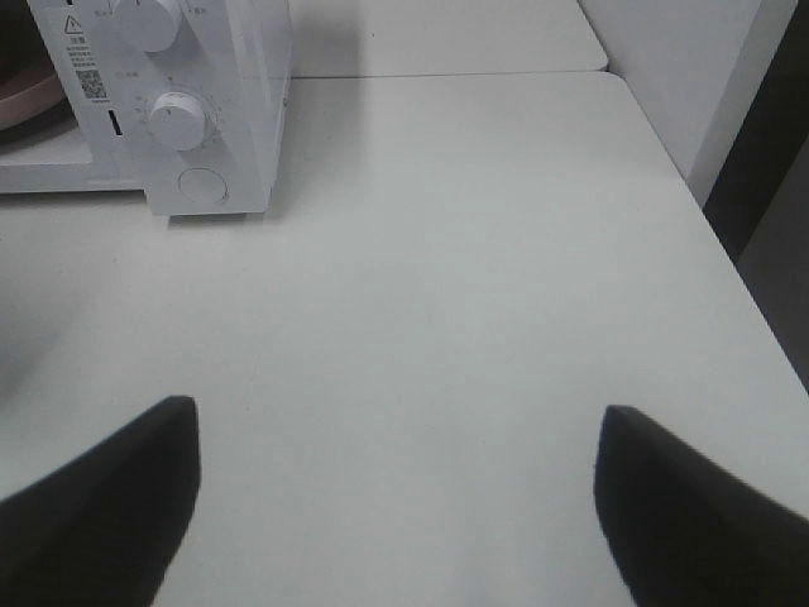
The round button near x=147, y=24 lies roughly 0.356 m from the fingertips.
